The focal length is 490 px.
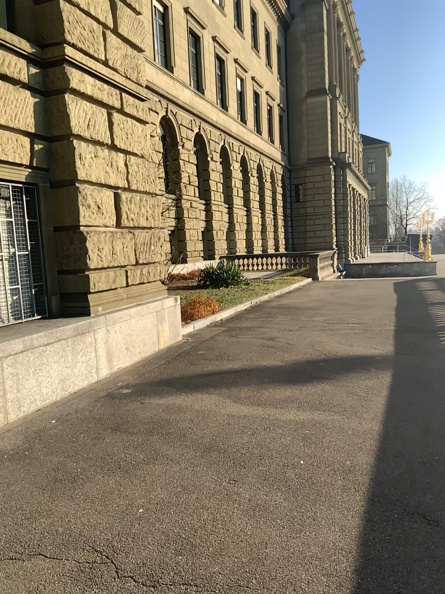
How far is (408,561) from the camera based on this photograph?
7.79 feet

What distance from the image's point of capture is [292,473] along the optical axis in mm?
3246

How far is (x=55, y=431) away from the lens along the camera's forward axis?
397 cm

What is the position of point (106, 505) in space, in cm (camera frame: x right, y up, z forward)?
(-67, -125, 288)

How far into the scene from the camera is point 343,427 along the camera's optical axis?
13.1 ft

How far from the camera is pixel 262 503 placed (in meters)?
2.89

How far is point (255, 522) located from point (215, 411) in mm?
1699

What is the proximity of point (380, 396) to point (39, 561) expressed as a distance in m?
3.30

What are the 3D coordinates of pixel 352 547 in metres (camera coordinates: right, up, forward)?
(0.66, -1.29, 2.47)

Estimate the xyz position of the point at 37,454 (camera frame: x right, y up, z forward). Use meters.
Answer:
(-1.33, -1.18, 3.56)

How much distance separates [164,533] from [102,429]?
156cm

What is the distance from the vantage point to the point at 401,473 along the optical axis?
3238mm

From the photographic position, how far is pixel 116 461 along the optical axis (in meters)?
3.43

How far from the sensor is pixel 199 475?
3227mm

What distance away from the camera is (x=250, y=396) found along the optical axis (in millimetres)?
4703
